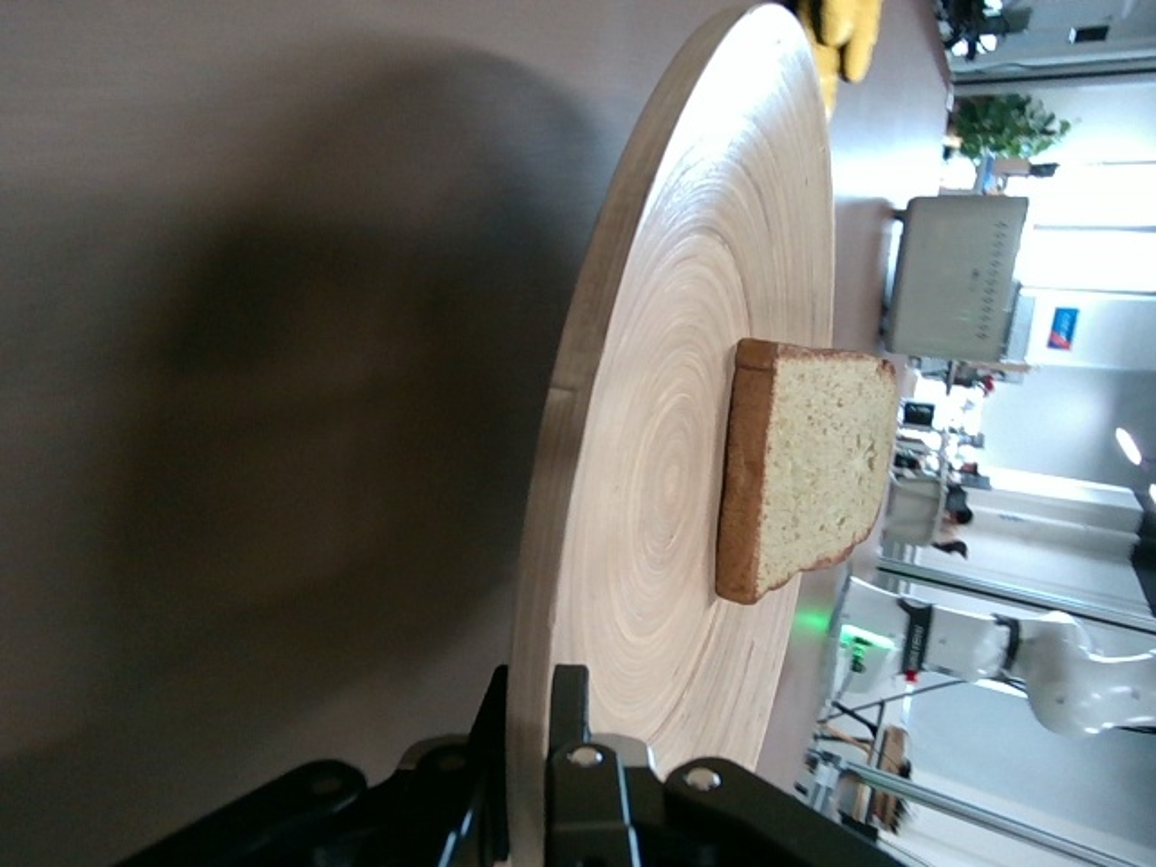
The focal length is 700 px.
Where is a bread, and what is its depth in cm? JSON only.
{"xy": [813, 468], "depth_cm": 30.8}
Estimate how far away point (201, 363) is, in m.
0.144
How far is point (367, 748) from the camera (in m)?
0.206
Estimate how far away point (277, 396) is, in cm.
16.1
